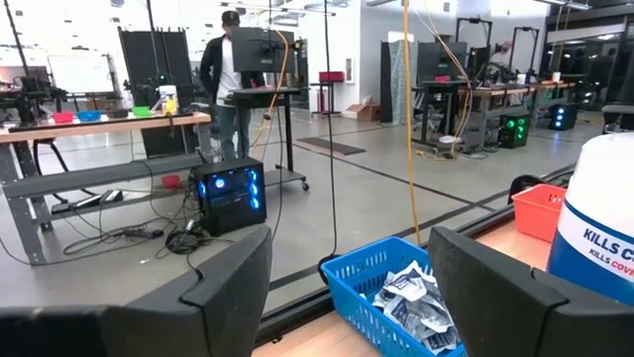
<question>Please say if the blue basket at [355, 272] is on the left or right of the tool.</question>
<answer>Right.</answer>
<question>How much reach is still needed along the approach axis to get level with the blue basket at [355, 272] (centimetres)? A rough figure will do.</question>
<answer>20 centimetres.</answer>
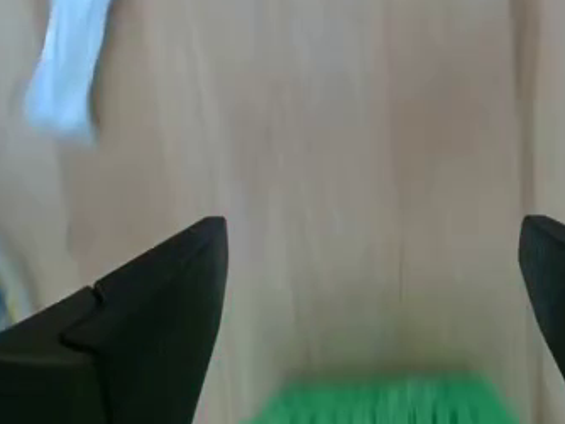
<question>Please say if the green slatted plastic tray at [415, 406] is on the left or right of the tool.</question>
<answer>Right.</answer>
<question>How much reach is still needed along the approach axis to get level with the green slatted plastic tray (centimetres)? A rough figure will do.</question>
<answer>6 centimetres.</answer>
